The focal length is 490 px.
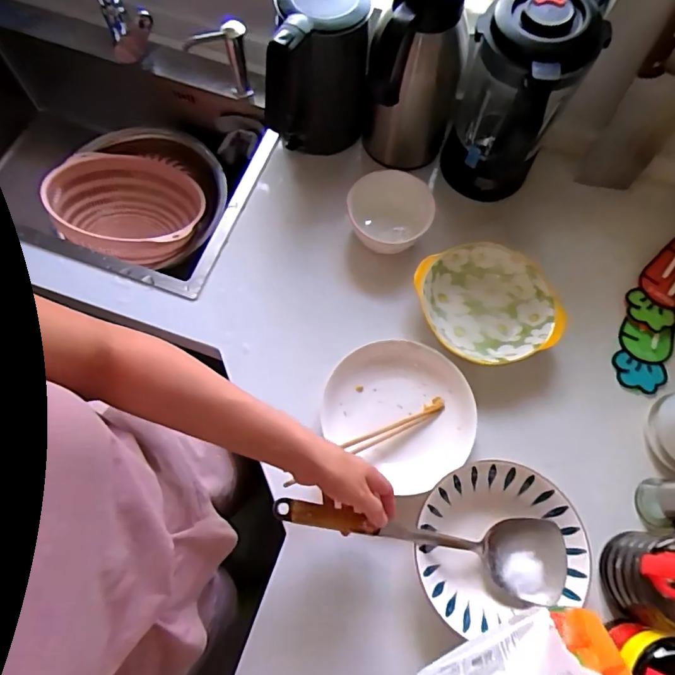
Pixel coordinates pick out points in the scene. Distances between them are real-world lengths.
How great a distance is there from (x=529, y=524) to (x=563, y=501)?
0.166 ft

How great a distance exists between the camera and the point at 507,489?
62.3 centimetres

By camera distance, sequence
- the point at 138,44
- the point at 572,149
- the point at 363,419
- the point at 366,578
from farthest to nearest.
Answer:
the point at 138,44 → the point at 572,149 → the point at 363,419 → the point at 366,578

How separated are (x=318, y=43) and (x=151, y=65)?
43.4cm

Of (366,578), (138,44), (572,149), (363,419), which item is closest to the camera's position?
(366,578)

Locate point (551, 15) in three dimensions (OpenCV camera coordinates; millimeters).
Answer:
(248, -375, 573)

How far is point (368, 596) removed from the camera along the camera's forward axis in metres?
0.606

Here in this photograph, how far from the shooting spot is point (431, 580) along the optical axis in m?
0.569

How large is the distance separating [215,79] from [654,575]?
99.9 cm

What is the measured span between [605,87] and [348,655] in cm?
83.5

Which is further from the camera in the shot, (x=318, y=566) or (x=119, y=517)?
(x=318, y=566)

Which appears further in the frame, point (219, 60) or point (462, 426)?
point (219, 60)

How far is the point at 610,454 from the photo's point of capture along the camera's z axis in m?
0.724

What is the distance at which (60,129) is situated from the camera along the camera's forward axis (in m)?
1.168

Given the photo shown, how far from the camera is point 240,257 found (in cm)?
77.8

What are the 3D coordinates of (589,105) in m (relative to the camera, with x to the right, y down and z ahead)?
(0.376, -0.346, 0.735)

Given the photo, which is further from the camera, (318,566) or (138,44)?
(138,44)

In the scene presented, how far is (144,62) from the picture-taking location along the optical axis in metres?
0.920

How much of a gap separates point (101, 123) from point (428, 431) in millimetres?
977

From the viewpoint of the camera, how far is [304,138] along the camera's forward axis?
79.5cm

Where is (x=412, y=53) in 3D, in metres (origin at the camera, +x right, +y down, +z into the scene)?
(0.099, -0.374, 0.649)

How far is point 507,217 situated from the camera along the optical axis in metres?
0.833

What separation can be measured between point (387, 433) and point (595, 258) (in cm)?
49.7
